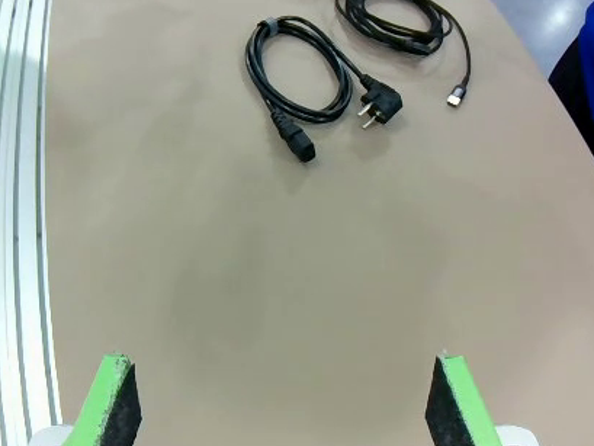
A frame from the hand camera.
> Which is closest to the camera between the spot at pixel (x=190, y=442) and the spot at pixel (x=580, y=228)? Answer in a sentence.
Of the spot at pixel (x=190, y=442) and the spot at pixel (x=580, y=228), the shallower in depth is the spot at pixel (x=190, y=442).
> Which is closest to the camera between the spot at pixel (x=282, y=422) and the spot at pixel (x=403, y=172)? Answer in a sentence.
Of the spot at pixel (x=282, y=422) and the spot at pixel (x=403, y=172), the shallower in depth is the spot at pixel (x=282, y=422).
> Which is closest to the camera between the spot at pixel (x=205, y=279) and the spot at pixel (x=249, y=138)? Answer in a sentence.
Of the spot at pixel (x=205, y=279) and the spot at pixel (x=249, y=138), the shallower in depth is the spot at pixel (x=205, y=279).
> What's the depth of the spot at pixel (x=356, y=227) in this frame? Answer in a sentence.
From where the picture was taken, the spot at pixel (x=356, y=227) is about 464 mm away.
